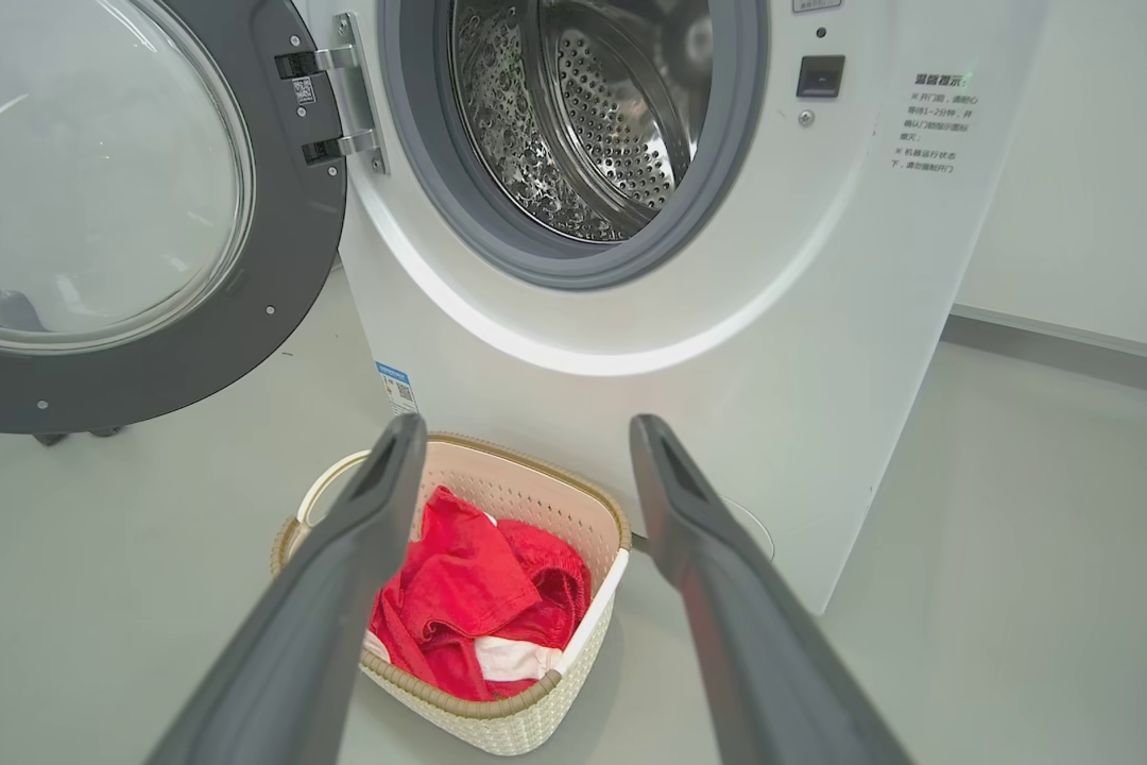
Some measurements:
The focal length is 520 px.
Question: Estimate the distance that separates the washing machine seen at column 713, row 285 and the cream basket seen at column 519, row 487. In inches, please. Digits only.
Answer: 10.5

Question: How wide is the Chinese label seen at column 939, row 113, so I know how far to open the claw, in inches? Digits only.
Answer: 1.3

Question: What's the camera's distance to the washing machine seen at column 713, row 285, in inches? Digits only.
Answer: 15.3

